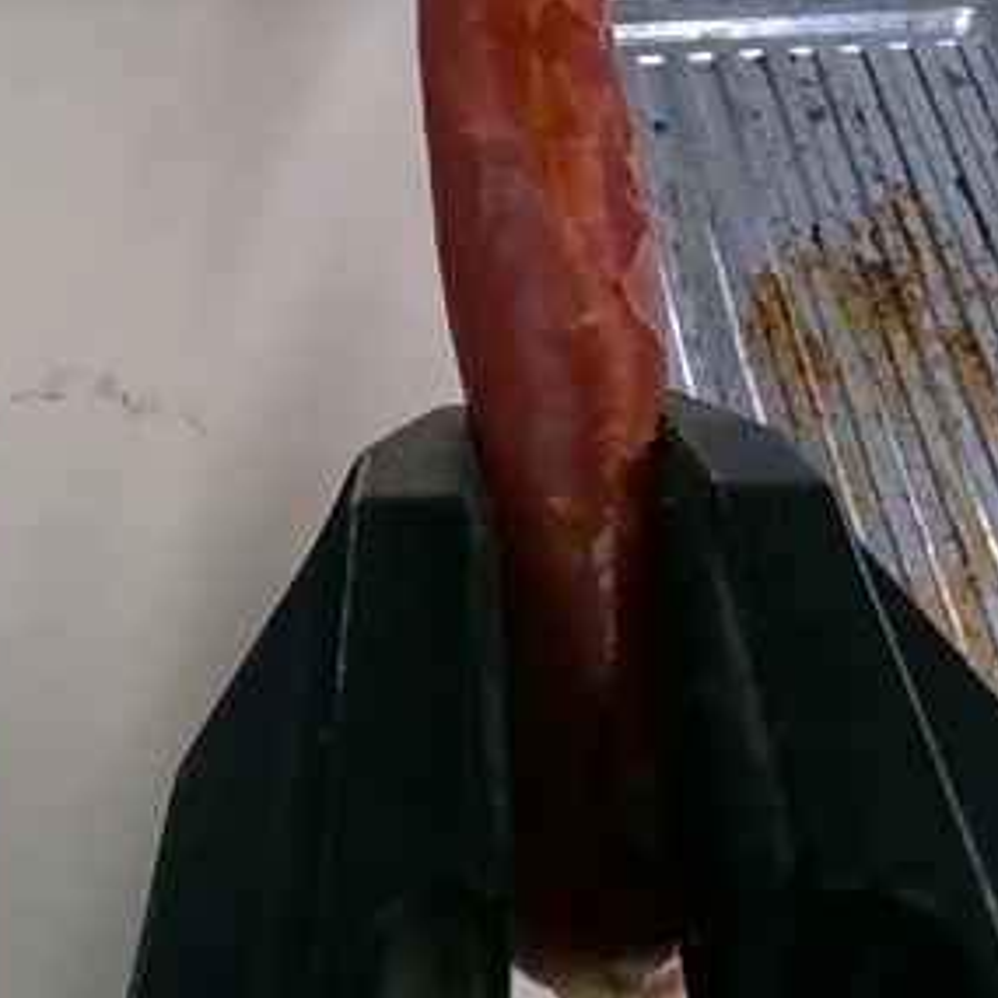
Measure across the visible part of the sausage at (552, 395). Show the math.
True span: about 1.2 cm
Edge pixels: (469, 405), (664, 383)
Span in pixels = sqrt((664 - 469)^2 + (405 - 383)^2) = 196 px
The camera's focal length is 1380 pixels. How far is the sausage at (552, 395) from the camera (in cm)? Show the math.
Depth = focal length * true span / span in pixels = 1380 * 1.2 / 196 = 8.4 cm
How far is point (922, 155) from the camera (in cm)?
30.1
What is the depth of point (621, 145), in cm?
9.8
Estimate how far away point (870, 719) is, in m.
0.06
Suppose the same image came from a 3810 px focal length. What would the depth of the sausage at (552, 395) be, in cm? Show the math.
Depth = focal length * true span / span in pixels = 3810 * 1.2 / 196 = 23.3 cm
